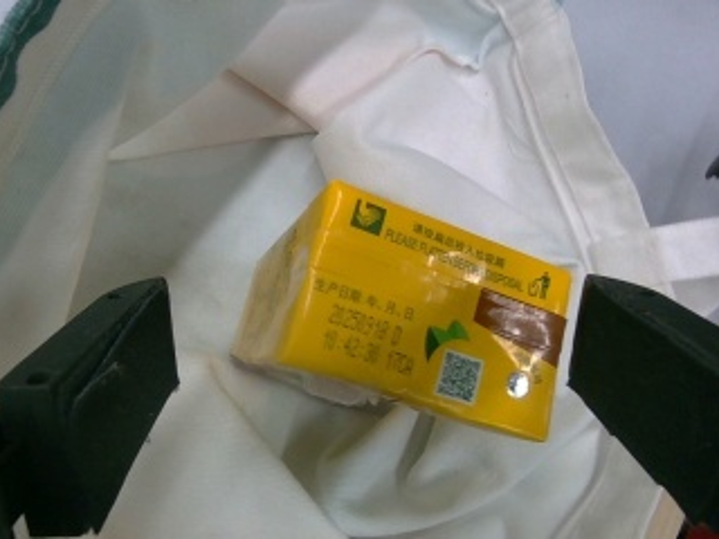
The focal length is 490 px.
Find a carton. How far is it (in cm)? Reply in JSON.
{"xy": [410, 324], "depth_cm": 10.4}
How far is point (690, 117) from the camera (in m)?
0.29
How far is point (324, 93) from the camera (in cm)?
21.1
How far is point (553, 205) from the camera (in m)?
0.23
